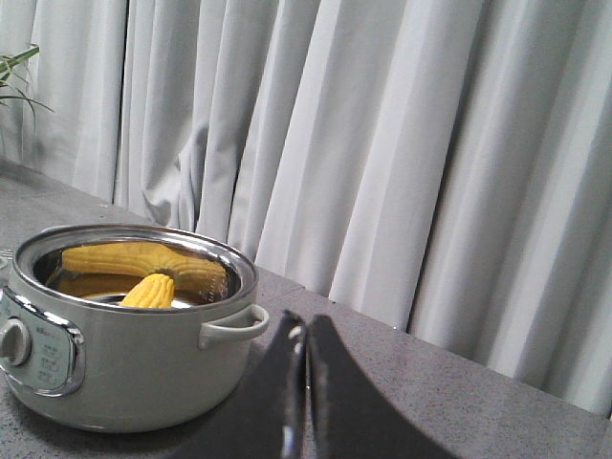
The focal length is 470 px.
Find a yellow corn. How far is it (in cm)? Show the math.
Pixel: (150, 292)
Edge pixels: (129, 290), (174, 290)
Span in the image = 174 - 129 = 45 px
True span ≈ 4.9 cm
Depth = focal length · true span / span in the image = 470 · 4.9 / 45 = 51.2 cm
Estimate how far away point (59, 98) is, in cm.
124.5
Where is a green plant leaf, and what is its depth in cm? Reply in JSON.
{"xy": [21, 57], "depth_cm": 123.2}
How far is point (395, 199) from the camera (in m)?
0.749
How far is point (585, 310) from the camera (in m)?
0.669
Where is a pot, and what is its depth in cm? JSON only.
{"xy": [144, 373], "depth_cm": 39.4}
